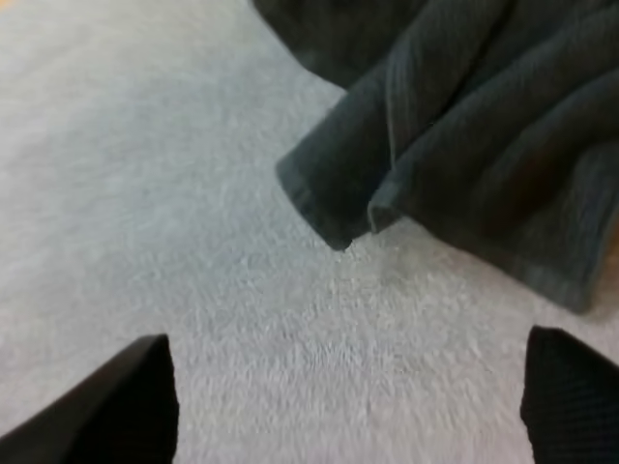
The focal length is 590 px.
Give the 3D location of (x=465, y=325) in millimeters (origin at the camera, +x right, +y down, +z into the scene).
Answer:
(69, 39, 272)

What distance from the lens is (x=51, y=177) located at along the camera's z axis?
1.275 ft

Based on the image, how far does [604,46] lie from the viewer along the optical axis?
0.235 metres

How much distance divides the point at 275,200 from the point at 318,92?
0.204ft

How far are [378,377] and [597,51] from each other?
0.171 meters

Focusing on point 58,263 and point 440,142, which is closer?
point 440,142

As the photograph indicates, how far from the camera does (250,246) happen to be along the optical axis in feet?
1.059

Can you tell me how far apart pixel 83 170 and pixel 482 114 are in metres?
0.254

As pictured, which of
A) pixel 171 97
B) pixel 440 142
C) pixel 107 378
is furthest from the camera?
pixel 171 97

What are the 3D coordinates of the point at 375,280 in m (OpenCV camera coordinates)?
(0.029, 0.020, 0.291)

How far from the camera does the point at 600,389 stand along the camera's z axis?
0.088 meters

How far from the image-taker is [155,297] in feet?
1.133

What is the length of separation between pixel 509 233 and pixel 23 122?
1.078 ft

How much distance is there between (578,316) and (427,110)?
0.356 ft

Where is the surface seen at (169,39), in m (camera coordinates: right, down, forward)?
(-0.089, -0.123, 0.360)

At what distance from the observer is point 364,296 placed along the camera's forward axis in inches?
11.54

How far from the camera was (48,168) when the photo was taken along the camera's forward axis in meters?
0.391

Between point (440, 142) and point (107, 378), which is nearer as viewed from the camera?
point (107, 378)

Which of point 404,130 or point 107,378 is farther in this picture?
point 404,130

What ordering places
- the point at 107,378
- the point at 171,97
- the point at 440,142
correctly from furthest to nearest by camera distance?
the point at 171,97 > the point at 440,142 > the point at 107,378

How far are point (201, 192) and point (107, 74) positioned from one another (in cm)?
11.0

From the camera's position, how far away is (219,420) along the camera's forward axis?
1.057 feet

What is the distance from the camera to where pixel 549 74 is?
0.241 meters
